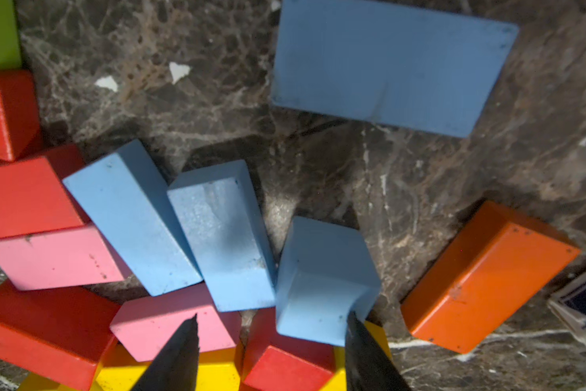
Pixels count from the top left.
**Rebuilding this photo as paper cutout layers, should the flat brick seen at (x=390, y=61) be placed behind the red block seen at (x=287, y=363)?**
No.

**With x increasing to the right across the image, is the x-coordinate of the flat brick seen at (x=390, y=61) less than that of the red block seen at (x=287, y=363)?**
No.

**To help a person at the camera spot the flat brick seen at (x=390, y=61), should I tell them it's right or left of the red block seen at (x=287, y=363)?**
Right.

